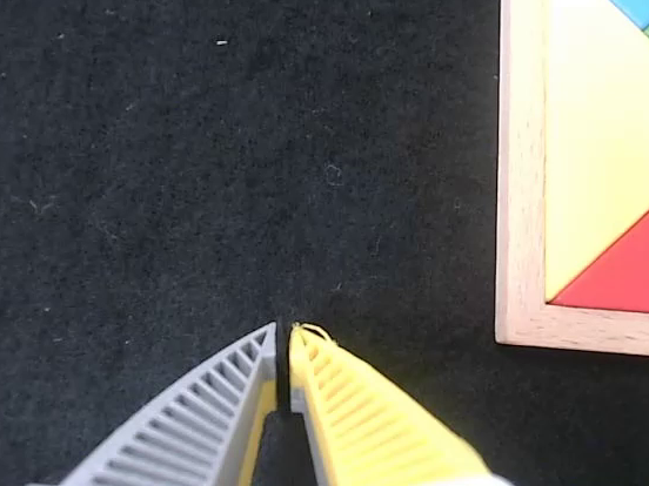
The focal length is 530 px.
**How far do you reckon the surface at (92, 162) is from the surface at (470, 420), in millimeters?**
124

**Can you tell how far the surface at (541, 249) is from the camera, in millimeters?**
137

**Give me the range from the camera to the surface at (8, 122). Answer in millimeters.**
153

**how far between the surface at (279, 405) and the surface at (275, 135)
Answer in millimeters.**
72

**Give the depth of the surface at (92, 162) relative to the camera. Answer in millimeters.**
150

